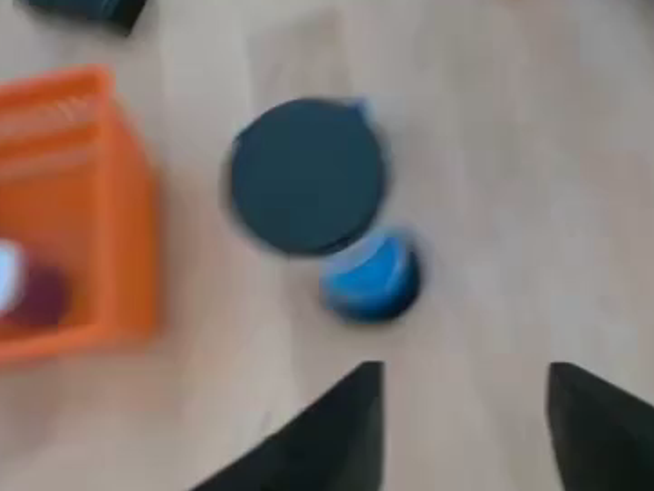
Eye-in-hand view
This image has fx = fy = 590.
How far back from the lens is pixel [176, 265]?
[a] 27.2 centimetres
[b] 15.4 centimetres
[a]
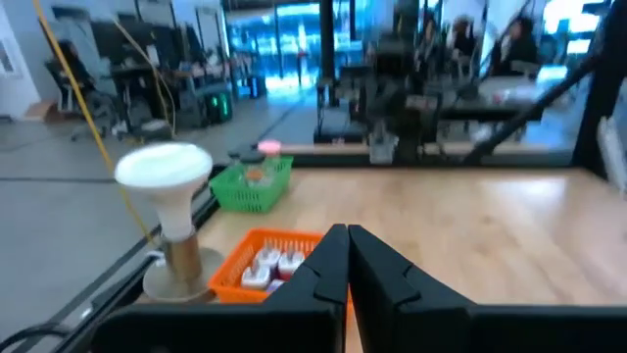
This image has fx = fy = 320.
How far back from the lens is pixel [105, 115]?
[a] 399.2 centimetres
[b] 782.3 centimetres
[a]
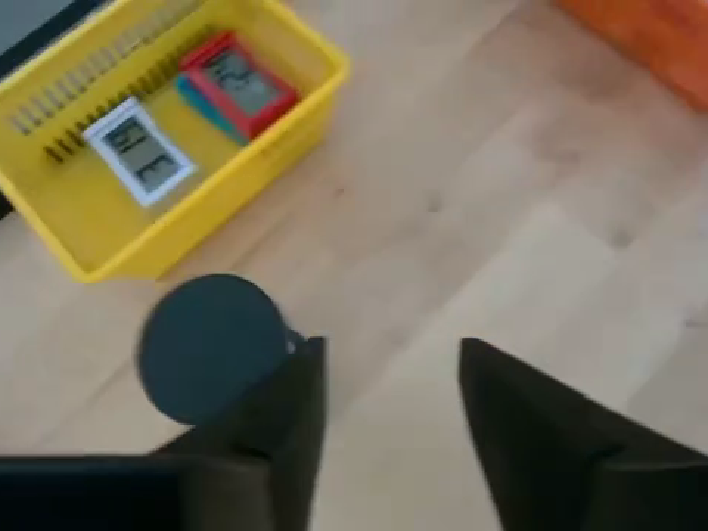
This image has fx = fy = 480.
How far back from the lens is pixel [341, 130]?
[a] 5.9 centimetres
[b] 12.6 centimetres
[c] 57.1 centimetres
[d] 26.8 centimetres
[d]
